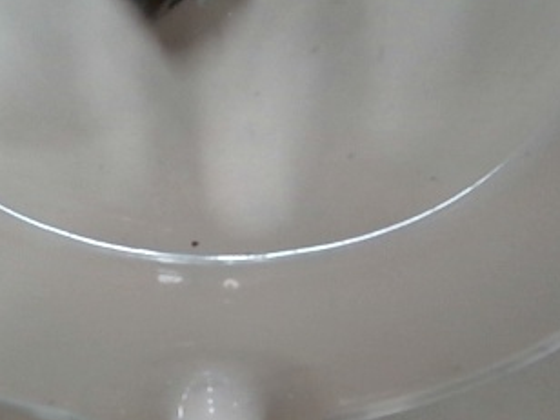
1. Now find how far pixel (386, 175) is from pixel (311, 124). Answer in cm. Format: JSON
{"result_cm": 2.3}
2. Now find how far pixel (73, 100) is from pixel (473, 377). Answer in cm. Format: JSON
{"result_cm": 11.5}
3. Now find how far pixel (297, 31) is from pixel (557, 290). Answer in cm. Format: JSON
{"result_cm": 8.5}
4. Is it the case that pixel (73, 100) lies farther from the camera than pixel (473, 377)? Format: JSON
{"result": true}
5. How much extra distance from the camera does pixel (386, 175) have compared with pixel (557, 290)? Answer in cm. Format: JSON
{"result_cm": 3.5}
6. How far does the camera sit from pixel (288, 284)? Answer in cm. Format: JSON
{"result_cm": 17.4}
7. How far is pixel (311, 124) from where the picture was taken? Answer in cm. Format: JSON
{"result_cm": 17.9}
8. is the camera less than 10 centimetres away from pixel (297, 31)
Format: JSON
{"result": false}
